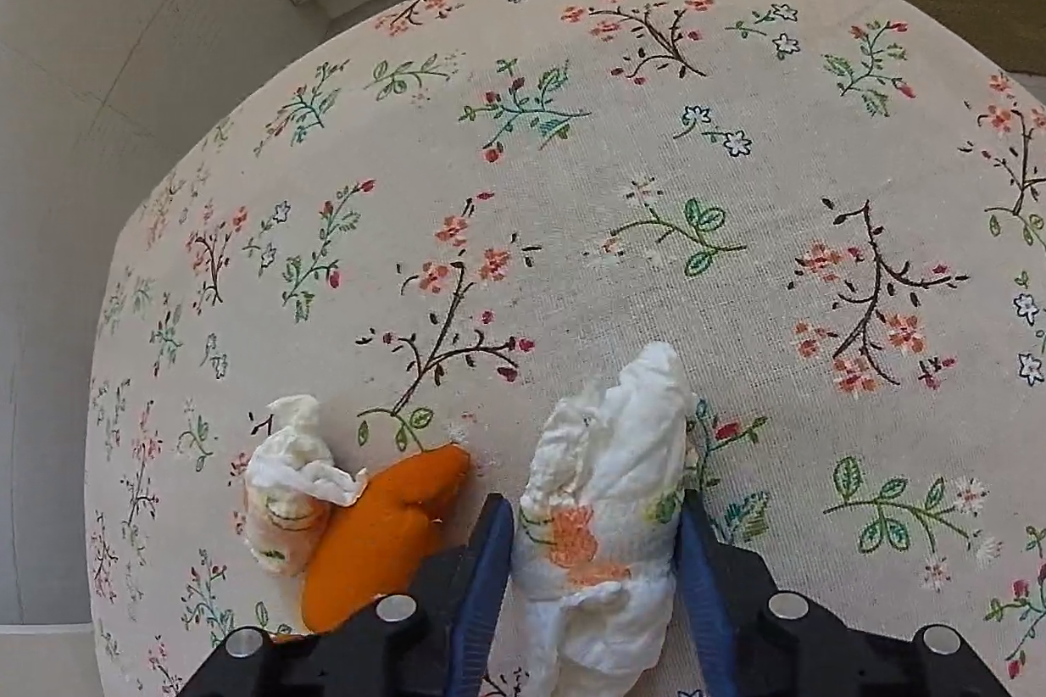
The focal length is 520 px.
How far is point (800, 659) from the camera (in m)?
0.06
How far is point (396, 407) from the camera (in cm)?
14.7
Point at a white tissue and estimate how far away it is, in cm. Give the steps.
Location: (600, 503)
Edge pixels: (518, 529), (672, 546)
Size in the image = sqrt((672 - 518)^2 + (546 - 529)^2) = 155 px
Real size ≈ 3.3 cm
Depth = focal length * real size / size in the image = 520 * 3.3 / 155 = 11.1 cm
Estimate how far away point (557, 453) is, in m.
0.10
